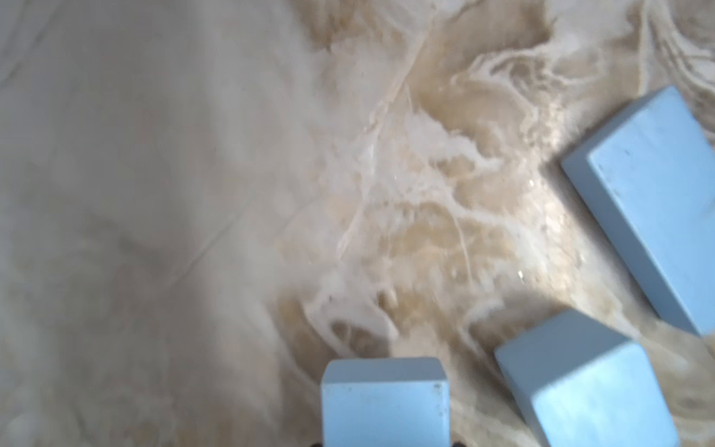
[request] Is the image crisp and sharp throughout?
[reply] No, the image looks soft and somewhat blurry.
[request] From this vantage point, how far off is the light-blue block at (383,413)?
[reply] 7.3 centimetres
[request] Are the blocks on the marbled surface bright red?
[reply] No, the blocks are light blue.
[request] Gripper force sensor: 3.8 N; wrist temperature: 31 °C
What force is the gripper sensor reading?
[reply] 3.8 N
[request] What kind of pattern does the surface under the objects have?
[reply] Marble-like swirls and veins
